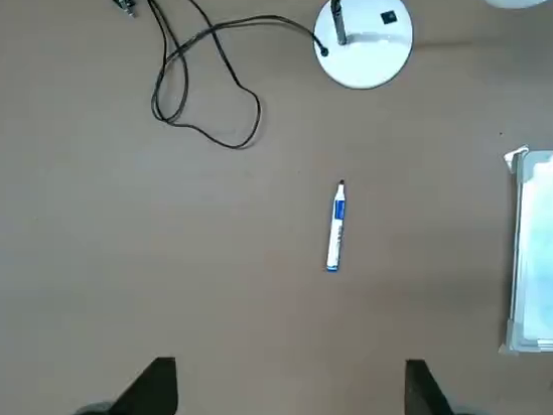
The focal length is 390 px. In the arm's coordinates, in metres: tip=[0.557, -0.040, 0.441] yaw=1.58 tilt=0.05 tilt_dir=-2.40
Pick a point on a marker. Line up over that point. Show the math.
Marker: pixel (339, 197)
Going straight down, the gripper lands at: (323, 245)
Offset right in the image ~ 0.026 m
Offset up in the image ~ 0.071 m
Image right, in the arm's axes = (cos(yaw), sin(yaw)) = (cos(1.58), sin(1.58)) = (-0.009, 1.000)
Image up, in the arm's axes = (-sin(yaw), cos(yaw)) = (-1.000, -0.009)
Move = offset right * image right + offset up * image up = 0.026 * (-0.009, 1.000) + 0.071 * (-1.000, -0.009) = (-0.071, 0.025) m
New position = tip + move = (0.557, -0.040) + (-0.071, 0.025) = (0.486, -0.015) m
Distance to move = sqrt((-0.071)**2 + 0.025**2) = 0.075 m
Lined up before the move (within 0.02 m)? 0.075 >= 0.02, so no
